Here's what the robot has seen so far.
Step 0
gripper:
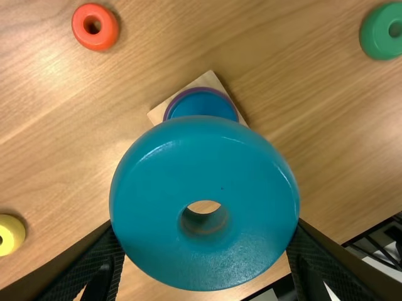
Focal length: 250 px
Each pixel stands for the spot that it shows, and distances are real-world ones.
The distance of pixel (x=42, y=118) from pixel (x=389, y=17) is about 15 in.
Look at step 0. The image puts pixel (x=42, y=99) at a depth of 10 in.
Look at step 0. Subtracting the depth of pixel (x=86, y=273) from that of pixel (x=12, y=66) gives 8 in.
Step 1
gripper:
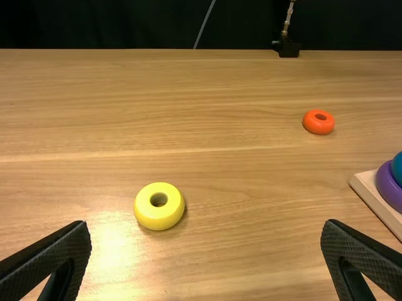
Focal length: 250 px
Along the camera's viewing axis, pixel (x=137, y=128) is 13 in out.
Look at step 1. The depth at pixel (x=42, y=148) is 12 in.
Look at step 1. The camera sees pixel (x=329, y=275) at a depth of 8 in.
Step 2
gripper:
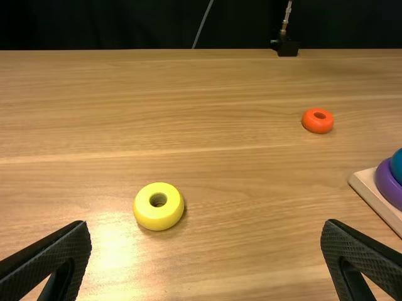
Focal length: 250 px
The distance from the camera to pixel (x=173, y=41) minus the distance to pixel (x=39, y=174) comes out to 12 in.
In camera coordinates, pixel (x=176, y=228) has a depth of 9 in.
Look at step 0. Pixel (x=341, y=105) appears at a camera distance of 11 in.
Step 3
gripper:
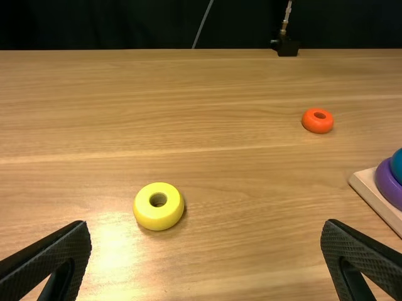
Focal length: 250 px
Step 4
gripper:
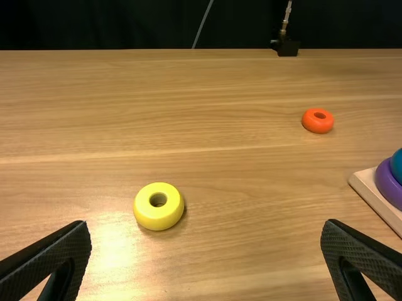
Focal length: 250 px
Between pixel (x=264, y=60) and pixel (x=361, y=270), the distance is 21 in.
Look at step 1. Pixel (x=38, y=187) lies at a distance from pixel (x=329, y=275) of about 12 in.
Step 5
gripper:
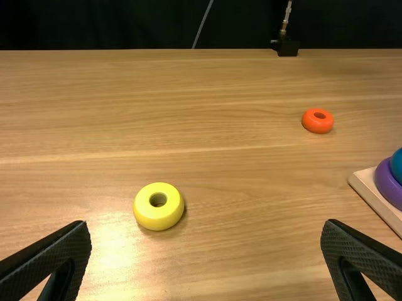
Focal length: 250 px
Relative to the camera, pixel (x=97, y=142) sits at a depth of 13 in.
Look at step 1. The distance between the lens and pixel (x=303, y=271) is 8 in.
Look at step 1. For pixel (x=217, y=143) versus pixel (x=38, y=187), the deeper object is pixel (x=217, y=143).
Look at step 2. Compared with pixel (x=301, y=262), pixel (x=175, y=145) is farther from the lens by 4 in.
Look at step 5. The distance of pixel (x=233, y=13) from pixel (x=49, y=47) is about 16 in.
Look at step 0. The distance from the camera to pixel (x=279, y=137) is 12 in.
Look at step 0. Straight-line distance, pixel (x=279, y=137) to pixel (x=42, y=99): 11 in.
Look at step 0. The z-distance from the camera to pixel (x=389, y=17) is 10 in.
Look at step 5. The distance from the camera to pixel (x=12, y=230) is 9 in.
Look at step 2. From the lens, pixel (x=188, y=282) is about 8 in away.
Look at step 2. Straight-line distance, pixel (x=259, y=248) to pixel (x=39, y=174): 10 in.
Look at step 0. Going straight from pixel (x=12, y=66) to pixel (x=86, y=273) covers 11 in.
